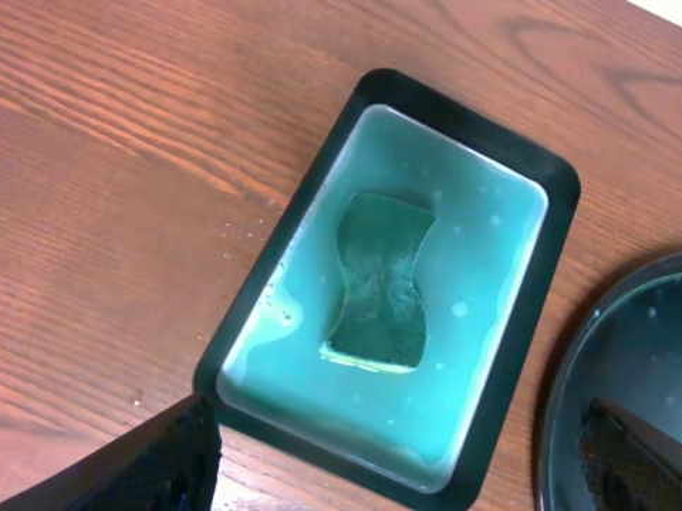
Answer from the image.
> Could you estimate how far the green sponge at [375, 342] is from the camera in inches?
about 11.8 in
> For alignment with the green sponge, would you move the gripper left or right?
left
> Along the line the hand is pointing, how far ahead of the fingertips does the rectangular teal dish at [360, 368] lie in inches?
about 7.2 in
> Which way must you shift to be aligned with the rectangular teal dish: left or right?
left
